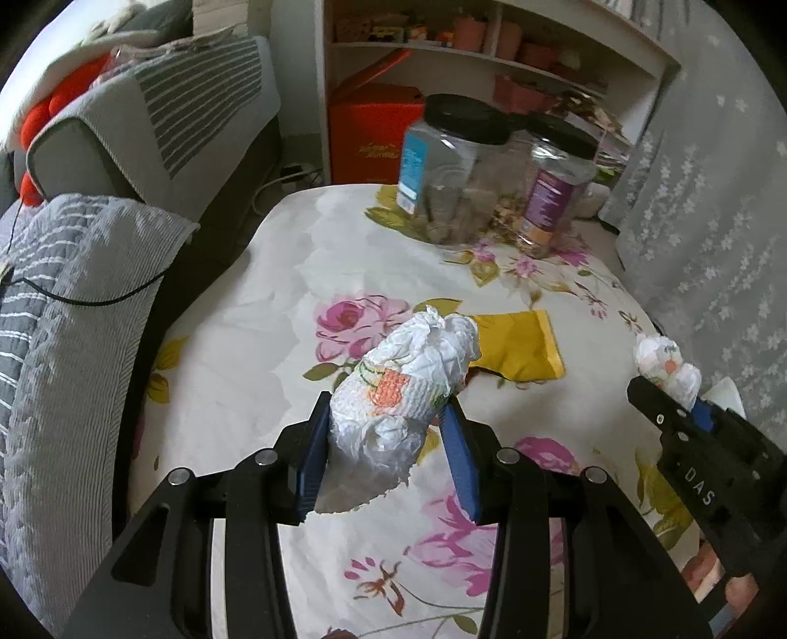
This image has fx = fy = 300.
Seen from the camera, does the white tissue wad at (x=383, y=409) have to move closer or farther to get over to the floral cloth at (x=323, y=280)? farther
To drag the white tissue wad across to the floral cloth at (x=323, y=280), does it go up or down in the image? up
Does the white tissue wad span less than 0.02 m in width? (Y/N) N.
